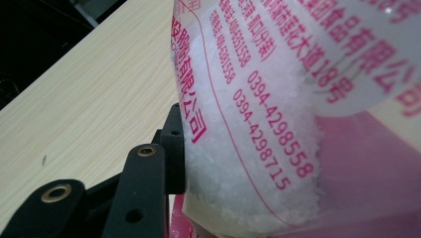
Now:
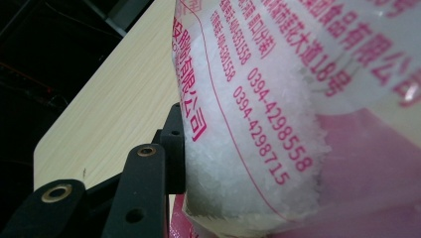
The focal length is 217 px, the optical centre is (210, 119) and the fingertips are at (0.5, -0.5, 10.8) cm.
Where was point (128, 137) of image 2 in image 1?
[101, 124]
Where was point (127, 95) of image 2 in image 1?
[102, 81]
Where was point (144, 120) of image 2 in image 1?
[120, 108]
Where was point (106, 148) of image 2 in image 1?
[74, 134]
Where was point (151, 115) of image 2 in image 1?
[129, 103]
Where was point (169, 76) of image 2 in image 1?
[151, 66]
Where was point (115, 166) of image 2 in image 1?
[84, 153]
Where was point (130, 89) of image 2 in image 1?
[106, 76]
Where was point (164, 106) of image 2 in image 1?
[144, 95]
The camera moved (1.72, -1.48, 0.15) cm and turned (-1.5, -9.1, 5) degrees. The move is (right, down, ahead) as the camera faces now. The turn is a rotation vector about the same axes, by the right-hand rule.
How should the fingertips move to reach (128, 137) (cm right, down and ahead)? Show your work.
Match in image 1: (101, 124)
Lens distortion: small
Without the rotation = (101, 124) rotated by (1.5, 9.1, -5) degrees = (142, 126)
Disparity in x = 142 - 128 = 14 px
Pixels from centre = 142 - 210 = -68 px
Depth = (focal length · move right - pixels from centre · move ahead) / disparity = (217 · 1.72 - (-68) · 0.15) / 14 = (373.24 - (-10.2)) / 14 = 383.44 / 14 = 27.4 cm
Right of the camera = (x - centre x) · depth / focal length = (128 - 210) · 27.4 / 217 = -10.4 cm
Down from the camera = (y - centre y) · depth / focal length = (137 - 119) · 27.4 / 217 = 2.3 cm
Offset = (right, down, depth) - fingertips = (-10.4, 2.3, 27.4) - (0.5, -0.5, 10.8) = (-10.9, 2.8, 16.6) cm
If I closed now, would that point be between the fingertips? no
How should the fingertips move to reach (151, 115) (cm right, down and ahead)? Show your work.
Match in image 1: (129, 103)
Lens distortion: small
Without the rotation = (129, 103) rotated by (1.5, 9.1, -5) degrees = (165, 103)
Disparity in x = 165 - 151 = 14 px
Pixels from centre = 165 - 210 = -45 px
Depth = (focal length · move right - pixels from centre · move ahead) / disparity = (217 · 1.72 - (-45) · 0.15) / 14 = (373.24 - (-6.75)) / 14 = 379.99 / 14 = 27.1 cm
Right of the camera = (x - centre x) · depth / focal length = (151 - 210) · 27.1 / 217 = -7.4 cm
Down from the camera = (y - centre y) · depth / focal length = (115 - 119) · 27.1 / 217 = -0.5 cm
Offset = (right, down, depth) - fingertips = (-7.4, -0.5, 27.1) - (0.5, -0.5, 10.8) = (-7.9, 0.0, 16.3) cm
If I closed now, would that point be between the fingertips? no
